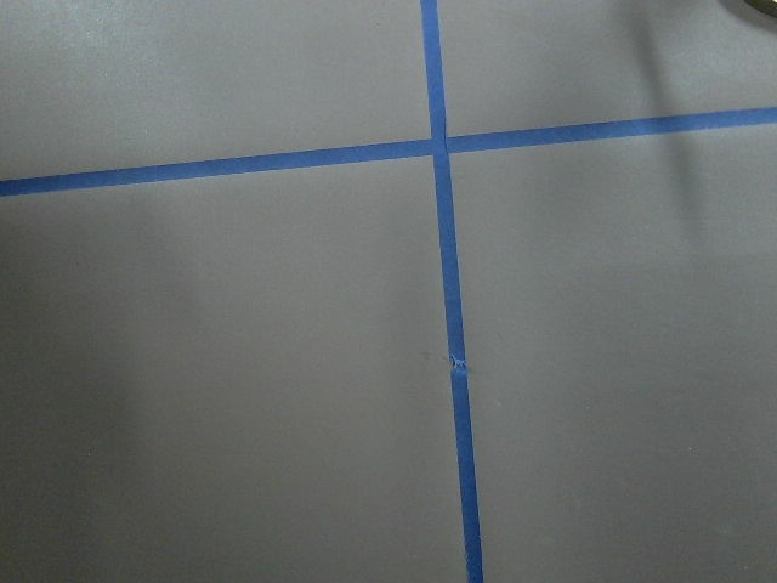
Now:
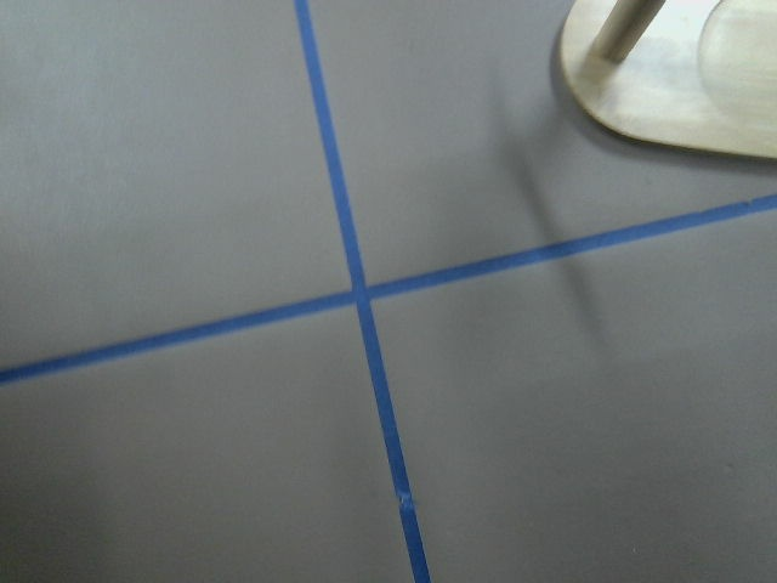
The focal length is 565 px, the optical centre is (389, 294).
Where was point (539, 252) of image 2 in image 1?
[644, 123]
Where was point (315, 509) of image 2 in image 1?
[362, 362]
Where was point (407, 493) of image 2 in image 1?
[461, 359]
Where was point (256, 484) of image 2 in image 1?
[305, 328]
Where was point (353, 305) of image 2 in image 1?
[430, 156]
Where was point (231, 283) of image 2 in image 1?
[301, 114]
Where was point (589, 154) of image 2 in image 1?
[719, 20]
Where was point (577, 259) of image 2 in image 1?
[685, 137]
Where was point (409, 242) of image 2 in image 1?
[502, 93]
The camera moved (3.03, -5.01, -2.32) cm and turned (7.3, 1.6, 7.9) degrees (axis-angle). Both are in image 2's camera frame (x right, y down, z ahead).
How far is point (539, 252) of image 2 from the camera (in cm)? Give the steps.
Match in image 1: (644, 123)
Lens distortion: small
Without the rotation = (644, 123) rotated by (-7.3, -1.6, -7.9) degrees = (597, 170)
Parallax in y = 170 - 252 = -82 px
Pixels from centre = 170 - 294 = -124 px
Depth = (focal length * move down - pixels from centre * move ahead) / parallax = (565 * (-5.01) - (-124) * (-2.32)) / (-82) = (-2830.65 - 287.68) / (-82) = -3118.33 / (-82) = 38.0 cm
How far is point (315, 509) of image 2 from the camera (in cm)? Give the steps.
Match in image 1: (362, 362)
Lens distortion: small
Without the rotation = (362, 362) rotated by (-7.3, -1.6, -7.9) degrees = (360, 441)
Parallax in y = 441 - 509 = -68 px
Pixels from centre = 441 - 294 = 147 px
Depth = (focal length * move down - pixels from centre * move ahead) / parallax = (565 * (-5.01) - 147 * (-2.32)) / (-68) = (-2830.65 - (-341.04)) / (-68) = -2489.61 / (-68) = 36.6 cm
